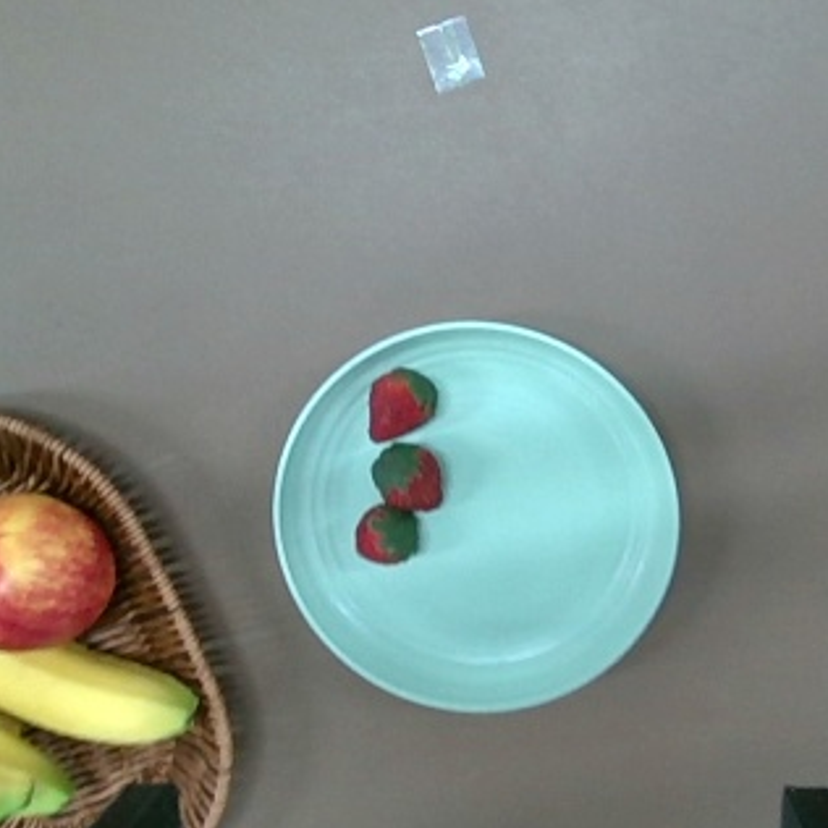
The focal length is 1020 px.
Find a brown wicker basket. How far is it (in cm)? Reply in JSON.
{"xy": [1, 451], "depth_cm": 49.7}
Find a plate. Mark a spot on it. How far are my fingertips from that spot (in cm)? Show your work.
Where the fingertips would meet: pixel (484, 809), depth ≈ 16.4 cm
Plate: pixel (535, 577), depth ≈ 52.2 cm
Ahead = object depth - fingertip depth = 52.2 - 16.4 = 35.8 cm
Right of the fingertips ≈ 0.4 cm
Down from the fingertips ≈ 1.6 cm
Straight-line distance = √(ahead² + right² + down²) = √(35.8² + 0.4² + 1.6²) = 35.8 cm
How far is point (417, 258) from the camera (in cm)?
49.6
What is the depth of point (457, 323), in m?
0.479
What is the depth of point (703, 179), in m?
0.486
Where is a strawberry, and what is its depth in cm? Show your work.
Location: (402, 399)
Opposite edges: (370, 404), (436, 404)
Apparent size = 436 - 370 = 66 px
True size ≈ 3.1 cm
Distance from the camera = focal length × true size / apparent size = 1020 × 3.1 / 66 = 47.9 cm
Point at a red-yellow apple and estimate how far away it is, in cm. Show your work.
Location: (24, 577)
Opposite edges: (23, 493), (23, 648)
Apparent size = 648 - 493 = 155 px
True size ≈ 7.1 cm
Distance from the camera = focal length × true size / apparent size = 1020 × 7.1 / 155 = 46.7 cm
